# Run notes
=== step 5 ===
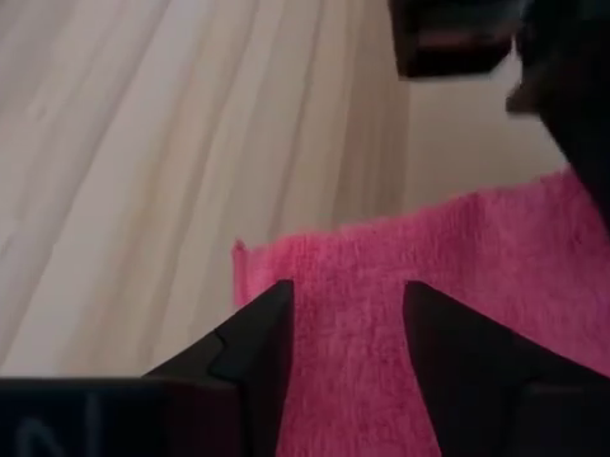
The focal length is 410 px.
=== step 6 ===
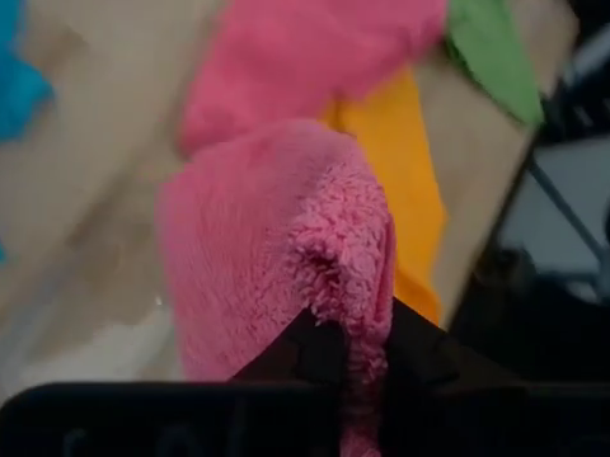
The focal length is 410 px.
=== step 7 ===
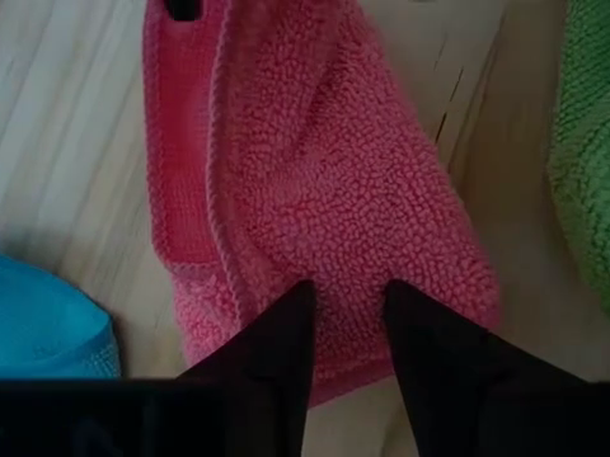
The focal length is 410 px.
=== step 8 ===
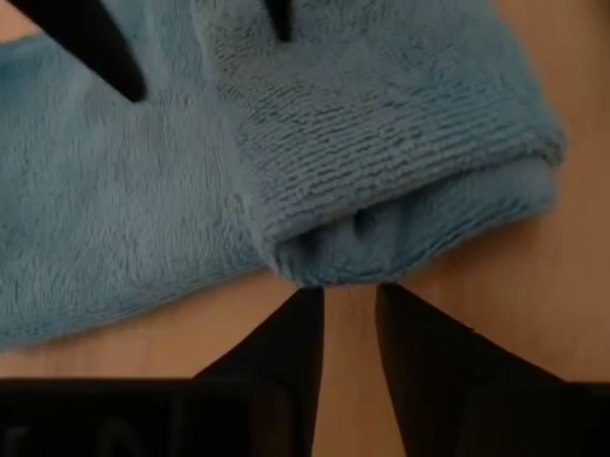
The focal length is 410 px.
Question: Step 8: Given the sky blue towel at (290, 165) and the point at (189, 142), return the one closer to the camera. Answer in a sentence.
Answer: Pretty sure it's the sky blue towel at (290, 165).

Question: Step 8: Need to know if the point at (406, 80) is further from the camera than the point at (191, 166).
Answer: no

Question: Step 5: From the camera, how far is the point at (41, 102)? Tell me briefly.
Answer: 218 millimetres, roughly.

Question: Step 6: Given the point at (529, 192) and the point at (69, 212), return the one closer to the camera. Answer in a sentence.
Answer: The point at (69, 212) is closer.

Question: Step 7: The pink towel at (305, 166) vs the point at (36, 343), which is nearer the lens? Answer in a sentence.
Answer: Pretty sure it's the pink towel at (305, 166).

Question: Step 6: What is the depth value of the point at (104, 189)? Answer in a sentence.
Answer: The camera is 294 millimetres from the point at (104, 189).

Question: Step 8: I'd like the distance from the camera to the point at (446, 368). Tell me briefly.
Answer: Roughly 63 millimetres.

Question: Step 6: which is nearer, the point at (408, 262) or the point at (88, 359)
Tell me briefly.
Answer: the point at (88, 359)

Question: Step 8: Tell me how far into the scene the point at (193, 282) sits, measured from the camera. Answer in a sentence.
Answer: It's 137 millimetres away.

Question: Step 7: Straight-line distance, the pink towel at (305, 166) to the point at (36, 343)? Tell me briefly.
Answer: Around 138 millimetres, point to point.

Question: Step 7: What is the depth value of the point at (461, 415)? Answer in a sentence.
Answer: That's 66 millimetres.

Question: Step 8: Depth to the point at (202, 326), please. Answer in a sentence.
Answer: I'd estimate 136 millimetres.

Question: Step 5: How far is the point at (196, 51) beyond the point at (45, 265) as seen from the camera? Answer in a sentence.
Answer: I'd say 52 millimetres.

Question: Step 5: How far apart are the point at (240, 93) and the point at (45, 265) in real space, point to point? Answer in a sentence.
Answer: That's roughly 118 millimetres.

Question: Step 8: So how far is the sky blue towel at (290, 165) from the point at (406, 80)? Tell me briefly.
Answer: Straight line: 37 millimetres.

